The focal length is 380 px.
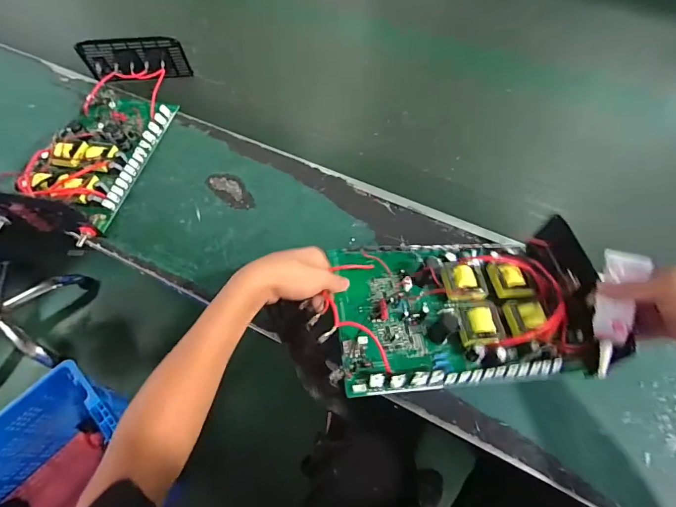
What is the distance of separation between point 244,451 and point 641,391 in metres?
0.95

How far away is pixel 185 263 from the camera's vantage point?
0.58m

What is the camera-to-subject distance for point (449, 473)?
1003 mm

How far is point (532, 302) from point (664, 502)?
0.23m

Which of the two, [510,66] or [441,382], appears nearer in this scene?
[441,382]

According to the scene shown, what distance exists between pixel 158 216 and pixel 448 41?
25.87 inches

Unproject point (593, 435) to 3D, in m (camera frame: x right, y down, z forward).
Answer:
(0.291, 0.208, 0.431)

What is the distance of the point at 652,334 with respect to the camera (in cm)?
38.0

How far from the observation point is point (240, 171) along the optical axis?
65.2 centimetres

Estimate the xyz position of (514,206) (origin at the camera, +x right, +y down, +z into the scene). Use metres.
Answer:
(0.273, -0.072, 0.584)

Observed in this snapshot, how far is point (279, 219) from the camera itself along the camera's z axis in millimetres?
608

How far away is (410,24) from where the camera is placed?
82.6cm

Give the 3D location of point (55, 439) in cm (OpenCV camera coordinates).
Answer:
(-78.7, 52.0, 105.2)

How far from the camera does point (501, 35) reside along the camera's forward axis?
67.2cm

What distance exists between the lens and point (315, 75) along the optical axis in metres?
1.00

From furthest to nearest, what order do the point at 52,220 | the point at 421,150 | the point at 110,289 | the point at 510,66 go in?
the point at 110,289 → the point at 421,150 → the point at 510,66 → the point at 52,220

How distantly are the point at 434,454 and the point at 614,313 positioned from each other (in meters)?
0.81

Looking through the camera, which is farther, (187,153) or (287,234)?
(187,153)

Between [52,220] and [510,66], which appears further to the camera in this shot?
[510,66]

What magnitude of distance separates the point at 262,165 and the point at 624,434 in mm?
624

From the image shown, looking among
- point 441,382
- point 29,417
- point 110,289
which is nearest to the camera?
point 441,382

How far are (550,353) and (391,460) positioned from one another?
1.191 ft

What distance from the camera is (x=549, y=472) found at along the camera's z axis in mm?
415
